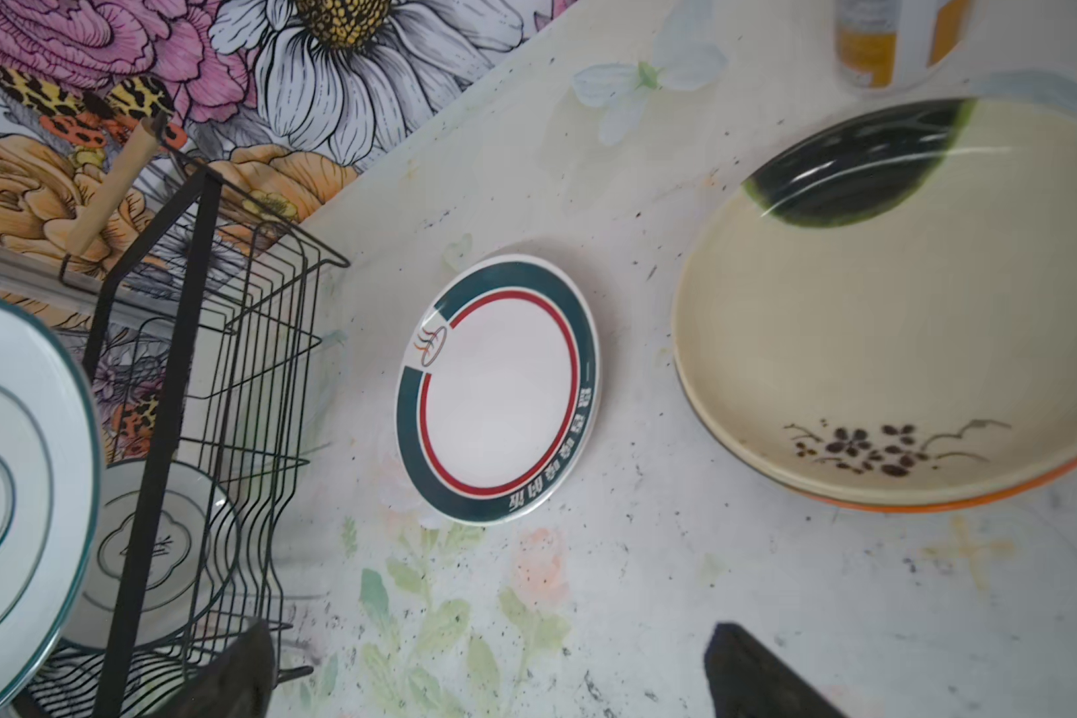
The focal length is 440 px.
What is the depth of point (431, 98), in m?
0.461
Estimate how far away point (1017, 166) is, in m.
0.165
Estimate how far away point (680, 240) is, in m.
0.275
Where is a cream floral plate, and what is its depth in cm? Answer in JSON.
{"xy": [899, 306], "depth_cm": 18.4}
